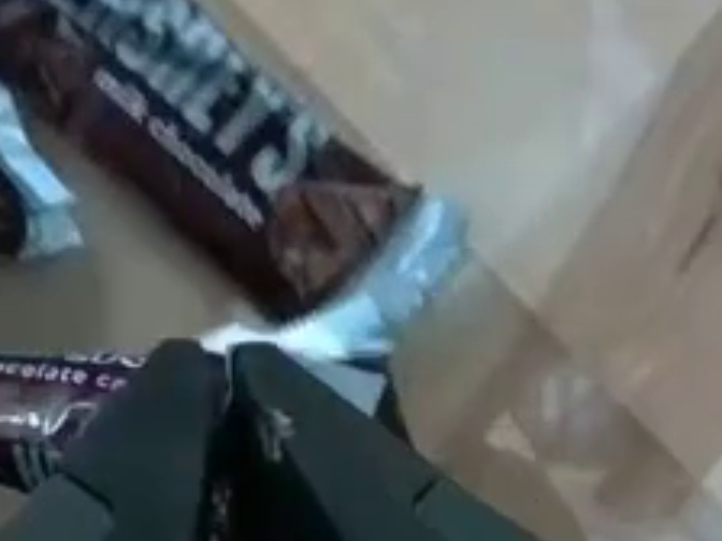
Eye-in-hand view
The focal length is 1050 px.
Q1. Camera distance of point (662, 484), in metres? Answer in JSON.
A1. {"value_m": 0.169}

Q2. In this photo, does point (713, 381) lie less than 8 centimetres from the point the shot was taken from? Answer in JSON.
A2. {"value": false}

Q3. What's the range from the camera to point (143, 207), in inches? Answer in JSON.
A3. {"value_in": 6.1}

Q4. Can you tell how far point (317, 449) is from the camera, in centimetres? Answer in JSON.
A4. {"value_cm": 8.1}

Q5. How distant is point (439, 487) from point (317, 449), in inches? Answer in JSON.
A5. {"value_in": 0.4}

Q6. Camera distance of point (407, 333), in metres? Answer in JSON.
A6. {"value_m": 0.160}

